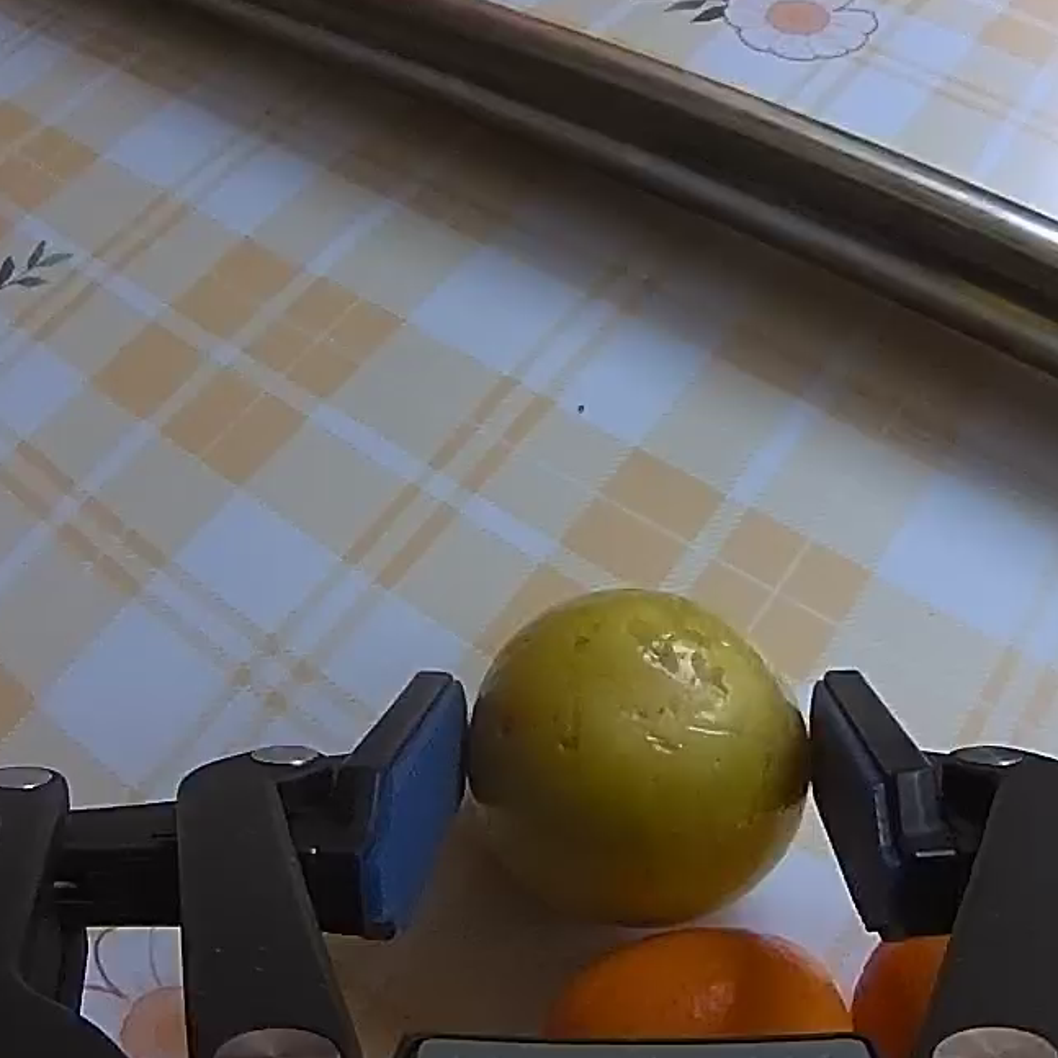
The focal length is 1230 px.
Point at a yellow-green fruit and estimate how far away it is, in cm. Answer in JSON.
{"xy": [635, 744], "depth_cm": 12.9}
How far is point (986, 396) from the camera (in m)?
0.231
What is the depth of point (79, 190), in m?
0.273
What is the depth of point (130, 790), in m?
0.184
